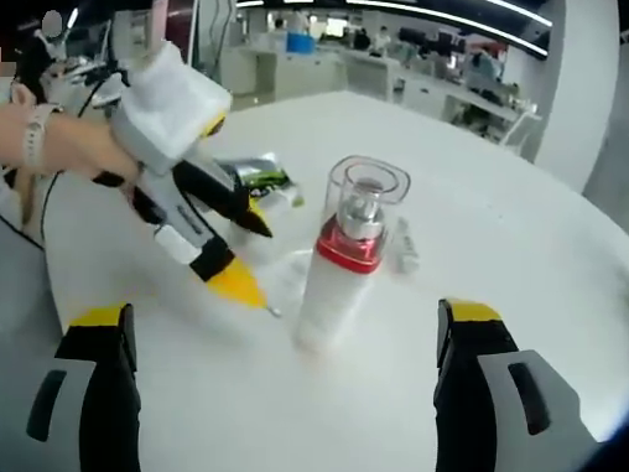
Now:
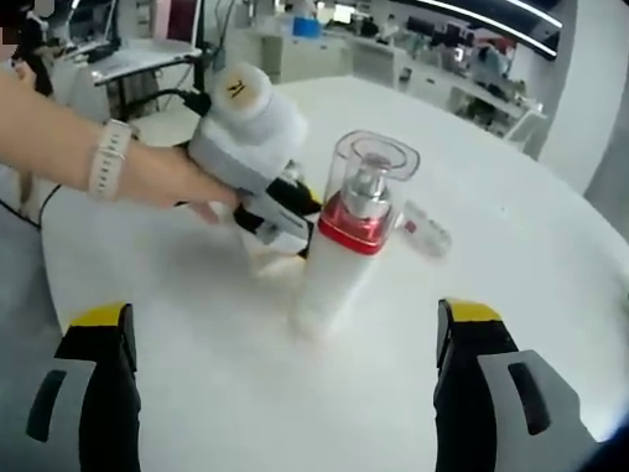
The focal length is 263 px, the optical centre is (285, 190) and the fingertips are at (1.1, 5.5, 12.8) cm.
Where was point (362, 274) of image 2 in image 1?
[360, 292]
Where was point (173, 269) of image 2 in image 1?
[174, 283]
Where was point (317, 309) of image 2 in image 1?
[317, 324]
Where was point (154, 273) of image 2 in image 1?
[155, 285]
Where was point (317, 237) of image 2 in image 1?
[315, 258]
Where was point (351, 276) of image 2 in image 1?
[349, 294]
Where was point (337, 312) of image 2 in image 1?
[337, 328]
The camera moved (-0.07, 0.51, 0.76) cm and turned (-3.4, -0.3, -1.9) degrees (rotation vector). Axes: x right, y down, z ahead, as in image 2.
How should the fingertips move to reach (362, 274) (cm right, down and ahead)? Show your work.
Match in image 1: (360, 292)
Lens distortion: small
Corrected for the turn = (360, 292) rotated by (3.4, 0.3, 1.9) degrees = (357, 277)
Shift in x = 357 - 362 = -5 px, too small to triangulate
Depth by eye: about 13.8 cm
Right of the camera: about 4.3 cm
Down from the camera: about 4.7 cm
From the fingertips = (right, down, depth) - fingertips = (4.3, 4.7, 13.8) - (1.1, 5.5, 12.8) = (3.2, -0.8, 1.0) cm
Between the fingers? maybe
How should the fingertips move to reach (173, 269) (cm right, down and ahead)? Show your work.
Match in image 1: (174, 283)
Lens distortion: too large to triangulate
Depth by eye: about 23.9 cm
Right of the camera: about -11.3 cm
Down from the camera: about 7.9 cm
From the fingertips = (right, down, depth) - fingertips = (-11.3, 7.9, 23.9) - (1.1, 5.5, 12.8) = (-12.4, 2.4, 11.1) cm
Between the fingers? no
